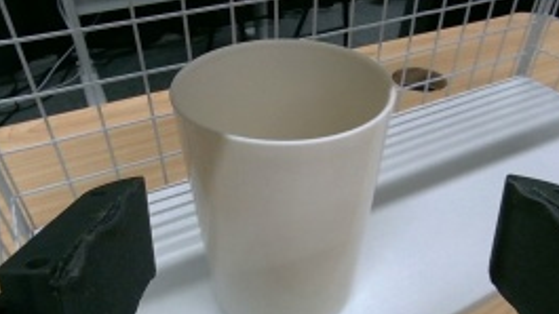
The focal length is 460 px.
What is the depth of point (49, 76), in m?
1.794
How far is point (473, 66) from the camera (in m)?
0.445
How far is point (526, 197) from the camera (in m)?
0.085
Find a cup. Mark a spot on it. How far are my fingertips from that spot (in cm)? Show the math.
Where the fingertips would meet: at (311, 197), depth: about 10.8 cm
Cup: at (283, 102), depth: about 18.8 cm
Ahead = object depth - fingertip depth = 18.8 - 10.8 = 8.0 cm
Right of the fingertips: about -0.8 cm
Down from the fingertips: about -4.3 cm
Straight-line distance = sqrt(ahead^2 + right^2 + down^2) = sqrt(8.0^2 + (-0.8)^2 + (-4.3)^2) = 9.1 cm
